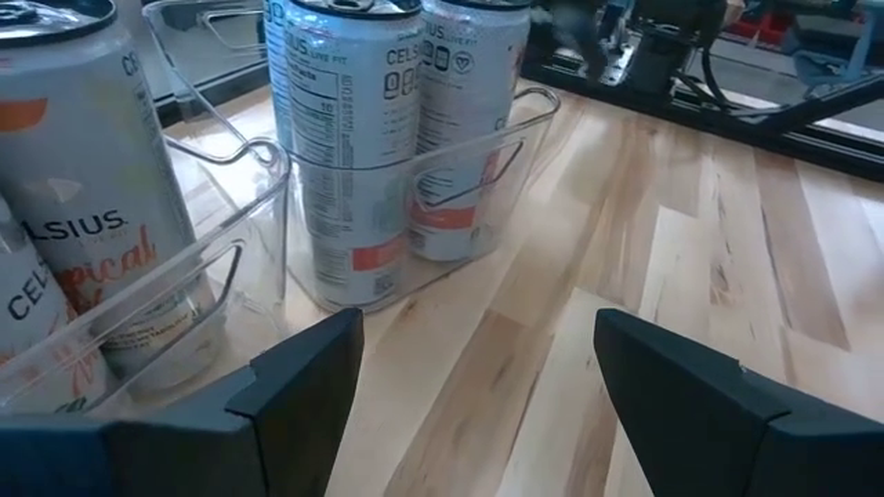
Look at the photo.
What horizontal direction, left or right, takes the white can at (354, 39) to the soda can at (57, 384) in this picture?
left
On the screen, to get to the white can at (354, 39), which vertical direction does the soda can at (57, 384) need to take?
up
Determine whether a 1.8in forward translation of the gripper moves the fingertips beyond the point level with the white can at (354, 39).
no
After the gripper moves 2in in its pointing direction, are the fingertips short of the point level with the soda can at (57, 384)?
no
